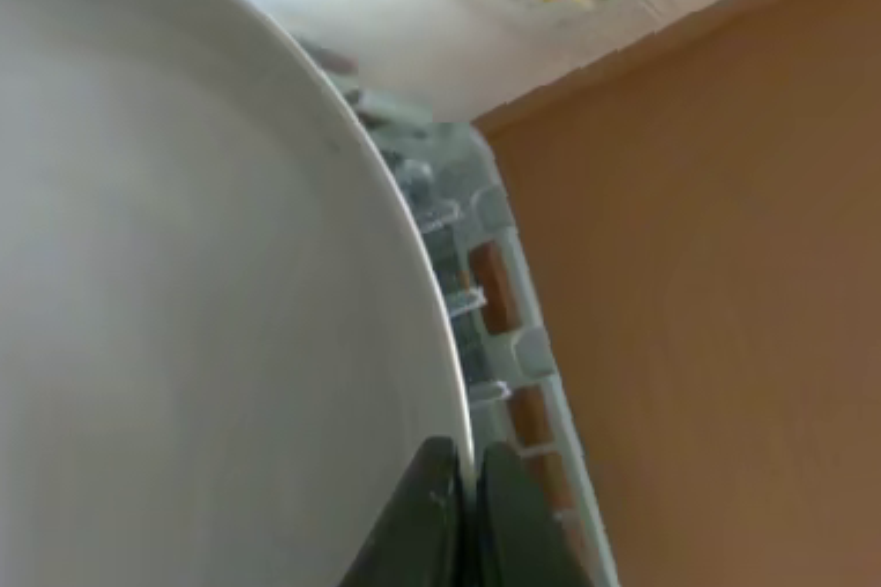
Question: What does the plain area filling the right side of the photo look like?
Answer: It is a smooth, plain brown or orange-brown surface.

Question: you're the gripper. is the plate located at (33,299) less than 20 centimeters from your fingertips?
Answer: Yes.

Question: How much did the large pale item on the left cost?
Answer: The photo can't show what it cost.

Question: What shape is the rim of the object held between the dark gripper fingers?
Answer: The rim is a smooth curve, like part of a circle.

